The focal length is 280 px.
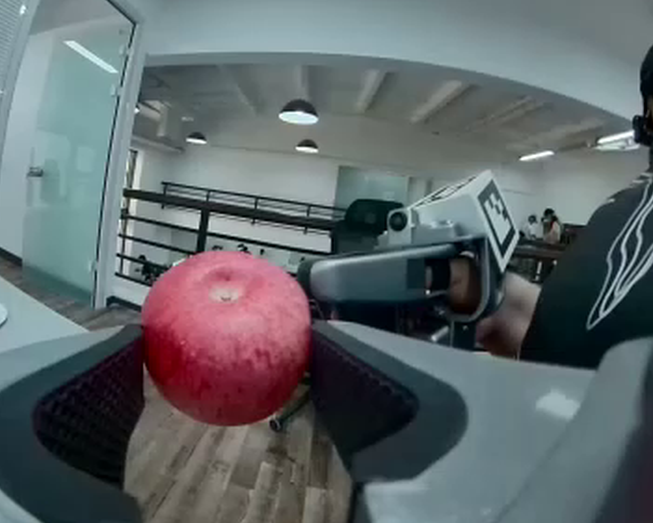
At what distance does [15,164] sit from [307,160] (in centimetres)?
535.8

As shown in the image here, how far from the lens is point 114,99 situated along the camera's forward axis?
1411 millimetres

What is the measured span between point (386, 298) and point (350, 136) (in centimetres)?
639.5

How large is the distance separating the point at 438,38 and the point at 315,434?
8.512 feet

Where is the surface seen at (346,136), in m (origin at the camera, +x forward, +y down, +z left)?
(5.936, -2.698, -0.558)

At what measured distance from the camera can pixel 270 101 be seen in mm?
5192

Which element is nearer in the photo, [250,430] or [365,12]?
[250,430]

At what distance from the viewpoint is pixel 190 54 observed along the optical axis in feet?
5.20

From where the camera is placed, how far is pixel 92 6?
916 mm

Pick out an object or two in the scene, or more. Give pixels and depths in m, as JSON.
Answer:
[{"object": "apple", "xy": [224, 335], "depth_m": 0.089}]

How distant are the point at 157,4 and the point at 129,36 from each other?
0.44 meters

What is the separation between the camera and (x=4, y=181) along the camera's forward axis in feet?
4.55

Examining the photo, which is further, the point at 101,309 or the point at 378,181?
the point at 378,181

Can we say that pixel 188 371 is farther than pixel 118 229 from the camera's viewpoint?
No

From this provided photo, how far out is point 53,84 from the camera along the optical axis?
1275 millimetres

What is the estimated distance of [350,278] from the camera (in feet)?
0.61

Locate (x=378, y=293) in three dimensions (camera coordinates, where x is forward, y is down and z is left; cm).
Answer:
(19.1, 2.0, -3.3)

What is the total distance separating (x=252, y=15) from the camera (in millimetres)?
1540
